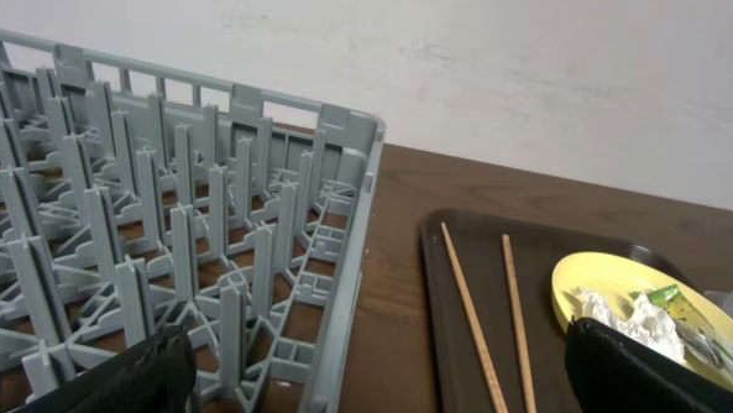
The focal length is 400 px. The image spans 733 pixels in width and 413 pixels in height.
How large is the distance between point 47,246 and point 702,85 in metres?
0.78

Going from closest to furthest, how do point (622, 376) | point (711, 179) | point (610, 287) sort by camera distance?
point (622, 376), point (610, 287), point (711, 179)

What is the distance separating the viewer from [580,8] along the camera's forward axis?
1.674 feet

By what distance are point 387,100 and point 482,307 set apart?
0.35 metres

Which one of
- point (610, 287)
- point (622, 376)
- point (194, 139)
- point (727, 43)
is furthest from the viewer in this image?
point (727, 43)

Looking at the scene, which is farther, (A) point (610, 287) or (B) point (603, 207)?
(B) point (603, 207)

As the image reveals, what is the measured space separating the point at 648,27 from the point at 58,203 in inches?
27.42

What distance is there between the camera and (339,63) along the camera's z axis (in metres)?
0.56

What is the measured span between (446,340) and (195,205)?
25.5 cm

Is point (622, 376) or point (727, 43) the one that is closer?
point (622, 376)

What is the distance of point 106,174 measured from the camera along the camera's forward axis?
0.38 m

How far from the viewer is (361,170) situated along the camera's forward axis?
44.2 centimetres

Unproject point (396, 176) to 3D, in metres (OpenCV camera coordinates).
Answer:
(0.040, -0.040, 0.535)

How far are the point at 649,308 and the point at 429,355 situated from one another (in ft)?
0.70

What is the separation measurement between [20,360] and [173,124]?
0.28m

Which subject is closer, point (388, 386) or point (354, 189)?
point (388, 386)

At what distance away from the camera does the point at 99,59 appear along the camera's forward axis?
428mm

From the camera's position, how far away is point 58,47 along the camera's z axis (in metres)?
0.43

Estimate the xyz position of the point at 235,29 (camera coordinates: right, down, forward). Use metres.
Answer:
(-0.179, -0.242, 0.546)

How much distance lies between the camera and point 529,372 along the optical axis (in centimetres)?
29.7

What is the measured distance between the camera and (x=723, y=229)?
58.8cm

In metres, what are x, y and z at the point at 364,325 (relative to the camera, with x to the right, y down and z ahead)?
(-0.002, 0.092, 0.313)

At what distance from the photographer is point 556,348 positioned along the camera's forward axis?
0.33 m
